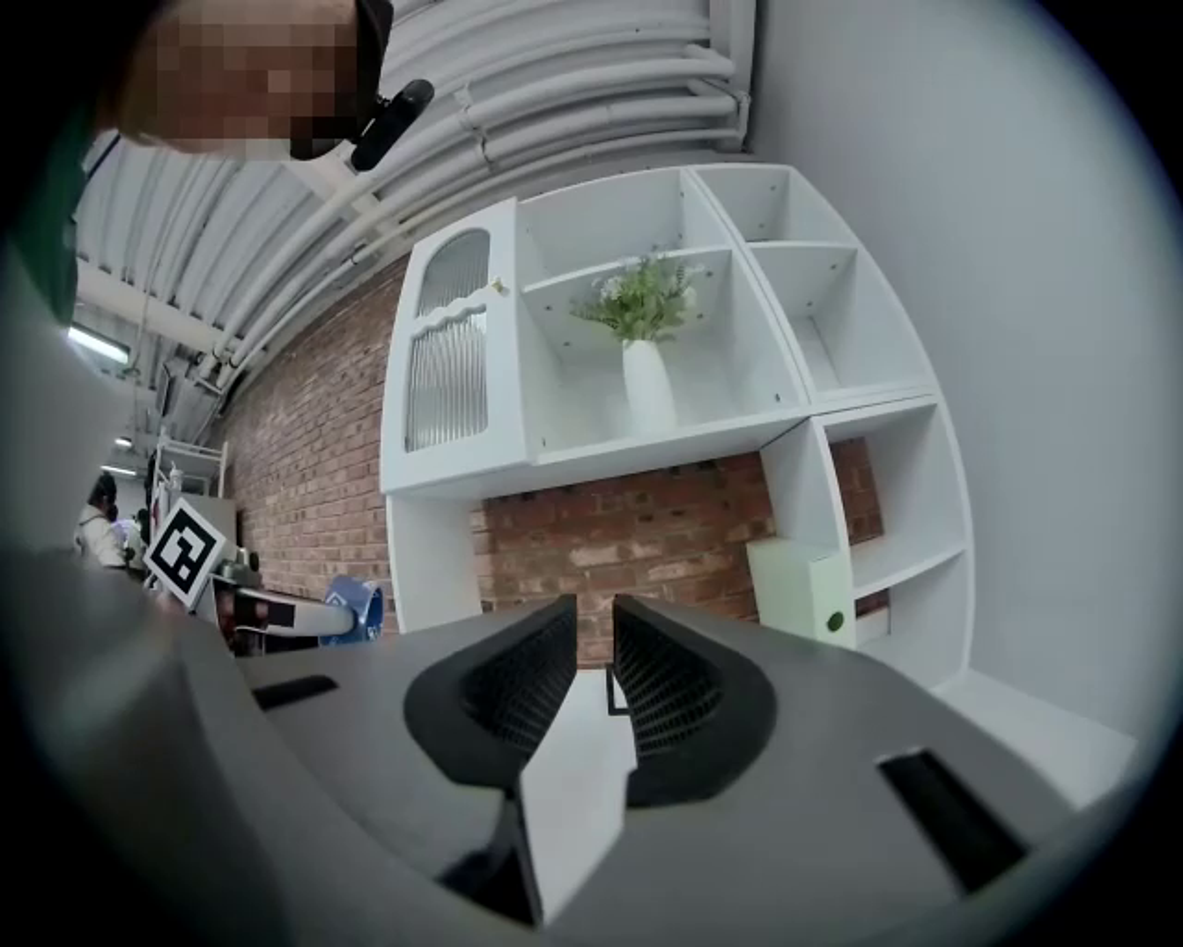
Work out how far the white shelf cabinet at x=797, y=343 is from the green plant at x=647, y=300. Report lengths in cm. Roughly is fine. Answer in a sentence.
Going straight from the white shelf cabinet at x=797, y=343 to the green plant at x=647, y=300 covers 25 cm.
